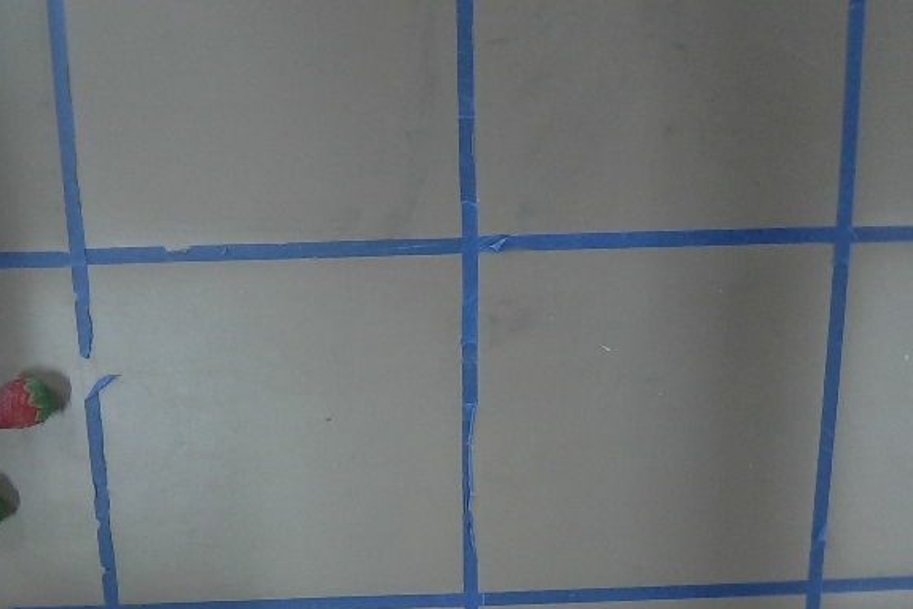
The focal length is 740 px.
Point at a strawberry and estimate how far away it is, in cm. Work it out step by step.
Location: (23, 405)
Edges: (0, 428), (44, 384)
Span in pixels = sqrt((44 - 0)^2 + (428 - 384)^2) = 62 px
True span: about 3.7 cm
Distance from the camera = focal length * true span / span in pixels = 740 * 3.7 / 62 = 44.2 cm
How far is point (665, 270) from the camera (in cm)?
46.8
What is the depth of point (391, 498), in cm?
49.5
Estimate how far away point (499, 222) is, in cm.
46.1
